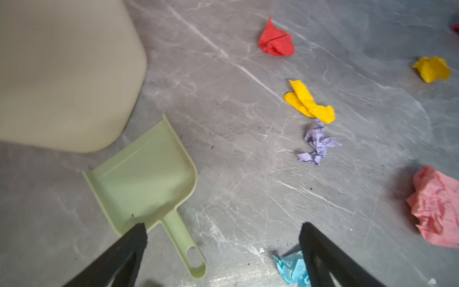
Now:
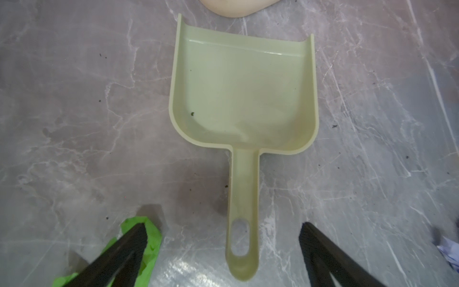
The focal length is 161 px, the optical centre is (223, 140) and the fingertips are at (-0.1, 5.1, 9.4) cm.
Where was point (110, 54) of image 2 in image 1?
[61, 228]
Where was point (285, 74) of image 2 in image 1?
[164, 146]
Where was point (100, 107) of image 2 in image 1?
[79, 261]
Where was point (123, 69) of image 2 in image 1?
[75, 228]
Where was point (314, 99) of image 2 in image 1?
[184, 151]
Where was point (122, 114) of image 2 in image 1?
[95, 252]
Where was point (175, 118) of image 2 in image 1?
[118, 230]
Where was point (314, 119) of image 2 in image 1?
[191, 163]
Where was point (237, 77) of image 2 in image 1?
[141, 172]
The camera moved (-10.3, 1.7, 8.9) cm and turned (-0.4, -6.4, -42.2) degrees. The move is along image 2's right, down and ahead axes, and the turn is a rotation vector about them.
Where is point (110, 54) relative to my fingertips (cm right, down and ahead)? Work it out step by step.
Match in image 1: (61, 228)
Lens distortion: small, but non-square pixels can throw off triangulation
Depth by eye: about 14.6 cm
Right of the camera: about -10.3 cm
Down from the camera: about -7.3 cm
From the fingertips = (right, down, depth) - fingertips = (-10.3, -7.3, 14.6) - (-0.1, 5.1, 9.4) = (-10.2, -12.4, 5.2) cm
If I closed now, would that point be between the fingertips? no
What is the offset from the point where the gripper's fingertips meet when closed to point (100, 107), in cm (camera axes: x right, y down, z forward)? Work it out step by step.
Match in image 1: (79, 261)
Lens distortion: small, but non-square pixels can throw off triangulation
Depth by eye: about 13.9 cm
Right of the camera: about -10.6 cm
Down from the camera: about -2.7 cm
From the fingertips = (right, down, depth) - fingertips = (-10.6, -2.7, 13.9) - (-0.1, 5.1, 9.4) = (-10.5, -7.8, 4.5) cm
If I closed now, would that point be between the fingertips? no
